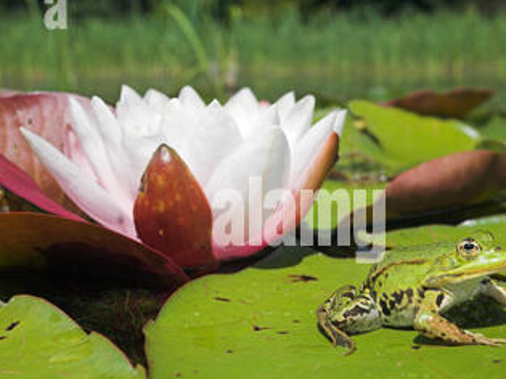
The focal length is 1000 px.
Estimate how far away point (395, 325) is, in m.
0.312
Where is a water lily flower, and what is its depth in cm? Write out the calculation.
Pixel: (195, 161)
Edges: (44, 164), (333, 161)
Size in the image = √((333 - 44)² + (164 - 161)²) = 289 px
Real size ≈ 9.8 cm
Depth = focal length × real size / size in the image = 1000 × 9.8 / 289 = 33.9 cm
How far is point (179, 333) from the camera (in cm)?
30.1
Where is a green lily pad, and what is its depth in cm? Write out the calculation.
Pixel: (413, 134)
Edges: (349, 108), (473, 146)
Size in the image = √((473 - 349)² + (146 - 108)²) = 130 px
Real size ≈ 7.1 cm
Depth = focal length × real size / size in the image = 1000 × 7.1 / 130 = 54.6 cm
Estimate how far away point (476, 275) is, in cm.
30.8
